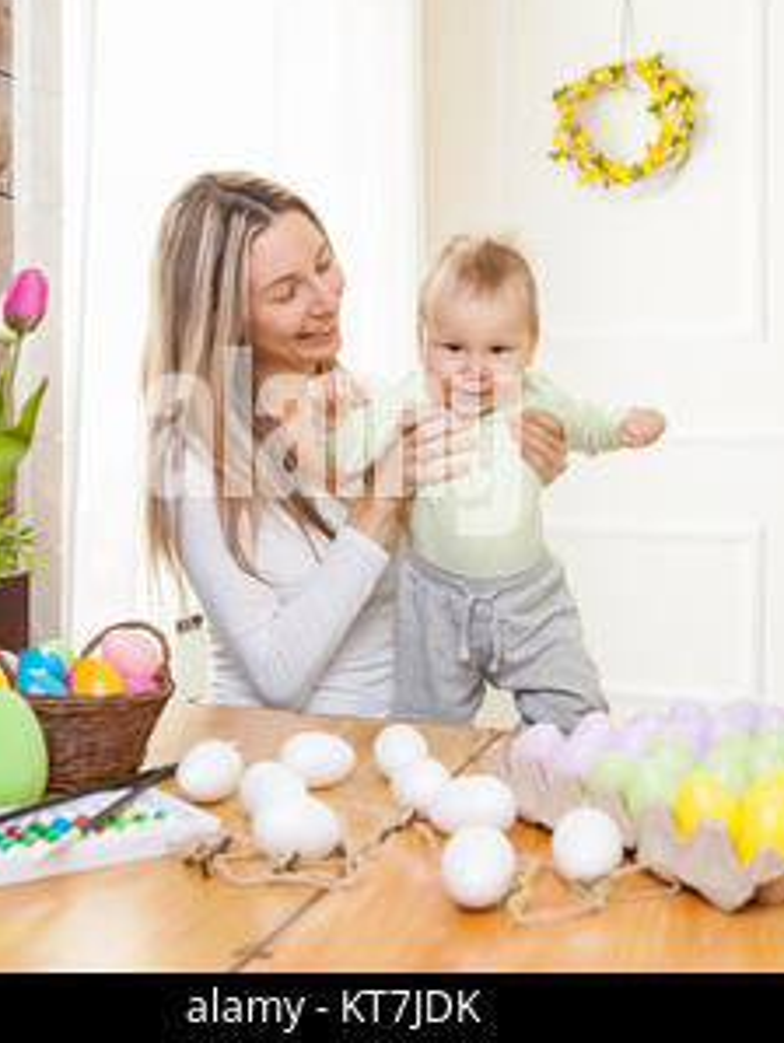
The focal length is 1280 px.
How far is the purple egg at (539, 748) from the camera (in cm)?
108.9
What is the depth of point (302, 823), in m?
0.95
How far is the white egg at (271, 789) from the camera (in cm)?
103.6
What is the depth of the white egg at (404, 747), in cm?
118.7
